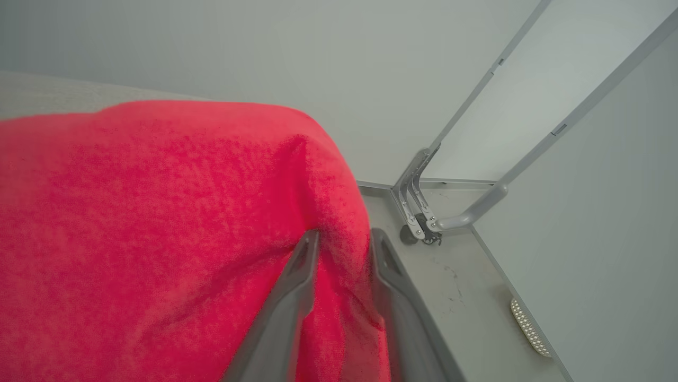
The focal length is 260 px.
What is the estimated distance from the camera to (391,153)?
772mm

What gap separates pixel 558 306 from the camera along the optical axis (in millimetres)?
555

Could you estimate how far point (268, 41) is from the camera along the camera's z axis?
489 mm

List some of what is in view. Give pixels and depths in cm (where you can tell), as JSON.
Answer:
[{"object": "garment", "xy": [159, 212]}, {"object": "floor", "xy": [466, 296], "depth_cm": 76.2}]

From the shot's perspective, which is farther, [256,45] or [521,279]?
[521,279]

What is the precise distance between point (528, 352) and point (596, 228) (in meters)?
0.40

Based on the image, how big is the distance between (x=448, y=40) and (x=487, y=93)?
18.9cm

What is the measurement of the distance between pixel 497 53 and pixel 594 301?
569 millimetres

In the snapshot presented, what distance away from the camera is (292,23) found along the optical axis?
474 millimetres

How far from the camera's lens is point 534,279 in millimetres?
599

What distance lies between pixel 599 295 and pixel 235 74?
856 mm

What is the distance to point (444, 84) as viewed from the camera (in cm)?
61.7

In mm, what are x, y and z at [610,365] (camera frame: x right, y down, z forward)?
(528, 298, 468)

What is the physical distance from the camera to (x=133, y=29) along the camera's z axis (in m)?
0.42

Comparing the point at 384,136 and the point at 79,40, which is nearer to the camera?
the point at 79,40

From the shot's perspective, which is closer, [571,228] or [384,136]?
[571,228]

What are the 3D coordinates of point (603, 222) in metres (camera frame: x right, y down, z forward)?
(0.534, 0.022, 0.502)

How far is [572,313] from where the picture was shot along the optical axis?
535 mm
